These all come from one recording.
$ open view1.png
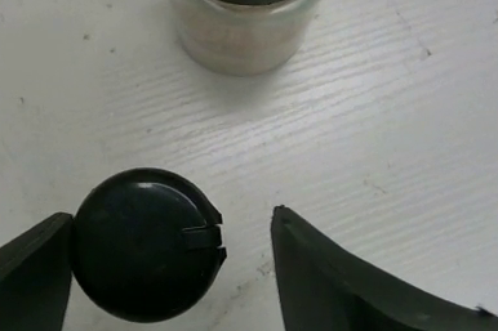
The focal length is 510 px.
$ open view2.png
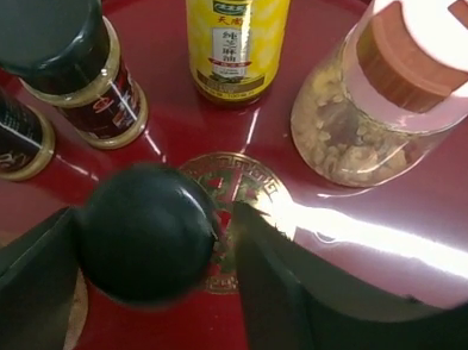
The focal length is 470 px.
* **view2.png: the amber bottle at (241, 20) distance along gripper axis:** 6 cm
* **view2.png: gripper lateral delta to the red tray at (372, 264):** right 10 cm
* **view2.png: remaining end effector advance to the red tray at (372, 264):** 2 cm
